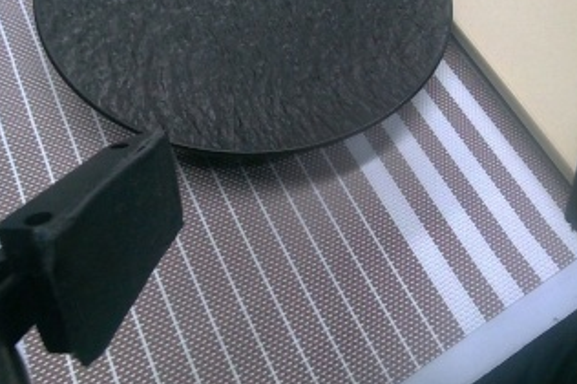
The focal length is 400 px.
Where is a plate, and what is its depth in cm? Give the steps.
Pixel: (238, 44)
Opposite edges: (50, 59), (440, 59)
Apparent size = 440 − 50 = 390 px
True size ≈ 18.2 cm
Distance = focal length × true size ÷ apparent size = 400 × 18.2 ÷ 390 = 18.7 cm
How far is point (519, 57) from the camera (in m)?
0.235
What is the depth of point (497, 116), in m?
0.218
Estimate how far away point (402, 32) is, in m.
0.212
